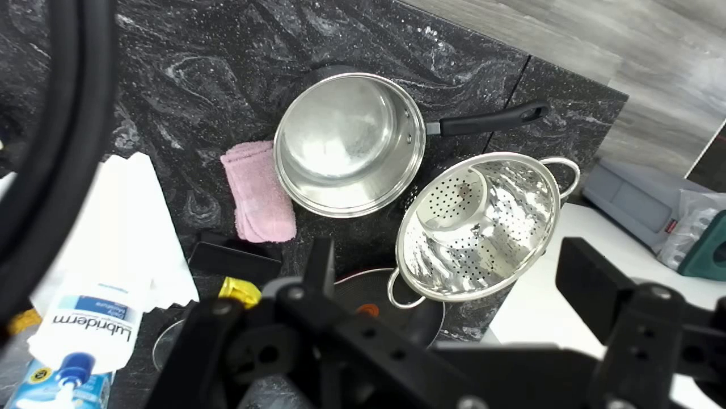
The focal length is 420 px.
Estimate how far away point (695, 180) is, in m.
2.411
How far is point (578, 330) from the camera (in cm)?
98.4
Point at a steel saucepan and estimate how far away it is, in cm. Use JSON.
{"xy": [348, 141], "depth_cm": 56.9}
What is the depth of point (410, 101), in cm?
46.0
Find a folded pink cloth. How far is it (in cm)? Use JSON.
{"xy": [261, 195], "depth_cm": 55.3}
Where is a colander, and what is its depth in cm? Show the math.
Location: (498, 249)
Edge pixels: (414, 199), (536, 259)
Size in pixels = √((536 − 414)² + (259 − 199)²) = 136 px
Physical size ≈ 18.9 cm
Depth = focal length × physical size ÷ size in pixels = 420 × 18.9 ÷ 136 = 58.4 cm
